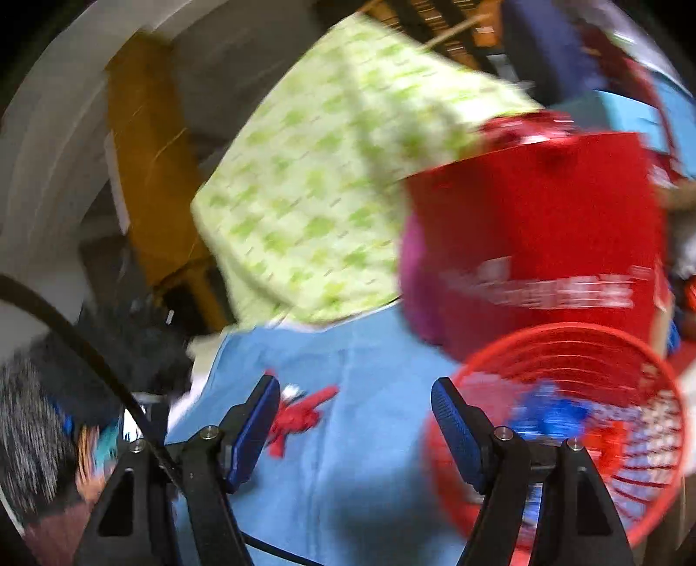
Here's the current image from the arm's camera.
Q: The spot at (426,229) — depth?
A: 35.4cm from the camera.
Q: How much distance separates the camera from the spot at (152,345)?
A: Close to 79.3cm.
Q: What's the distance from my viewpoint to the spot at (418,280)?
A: The camera is 52.8cm from the spot at (418,280).
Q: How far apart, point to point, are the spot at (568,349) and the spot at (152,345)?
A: Close to 115.2cm.
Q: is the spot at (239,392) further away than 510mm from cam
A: Yep.
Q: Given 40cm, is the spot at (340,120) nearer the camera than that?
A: Nope.
